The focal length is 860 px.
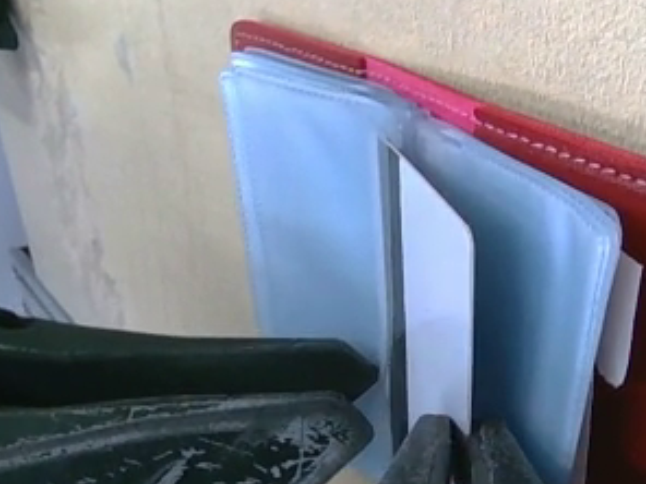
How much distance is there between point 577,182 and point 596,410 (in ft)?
0.118

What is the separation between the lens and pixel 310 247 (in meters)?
0.201

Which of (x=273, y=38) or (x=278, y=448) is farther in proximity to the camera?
(x=273, y=38)

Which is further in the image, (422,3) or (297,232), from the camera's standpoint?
(297,232)

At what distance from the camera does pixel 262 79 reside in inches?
7.67

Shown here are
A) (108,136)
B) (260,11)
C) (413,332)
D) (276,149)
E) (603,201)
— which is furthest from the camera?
(108,136)

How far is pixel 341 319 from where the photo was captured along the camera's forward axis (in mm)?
198

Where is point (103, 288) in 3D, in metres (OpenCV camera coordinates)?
(-0.113, 0.026, 0.476)

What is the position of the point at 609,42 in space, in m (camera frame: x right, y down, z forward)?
(0.041, -0.028, 0.120)

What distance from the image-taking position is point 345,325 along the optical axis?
19.7cm

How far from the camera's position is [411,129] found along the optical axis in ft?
0.510

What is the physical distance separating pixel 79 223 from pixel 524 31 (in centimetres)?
38.3

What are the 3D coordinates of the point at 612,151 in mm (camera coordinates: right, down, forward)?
(41, -13, 119)

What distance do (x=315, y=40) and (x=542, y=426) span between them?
0.108 meters

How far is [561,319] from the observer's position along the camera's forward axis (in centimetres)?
11.8

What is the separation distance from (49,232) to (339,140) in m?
0.434

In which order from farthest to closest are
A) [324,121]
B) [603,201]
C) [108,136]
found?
1. [108,136]
2. [324,121]
3. [603,201]

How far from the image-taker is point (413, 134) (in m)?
0.155

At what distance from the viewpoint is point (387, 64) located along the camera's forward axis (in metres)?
0.171

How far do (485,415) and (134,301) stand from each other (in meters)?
0.304

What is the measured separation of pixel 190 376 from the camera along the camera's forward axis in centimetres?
19.0

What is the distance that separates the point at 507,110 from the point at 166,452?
0.091 m

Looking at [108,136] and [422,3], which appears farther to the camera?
[108,136]
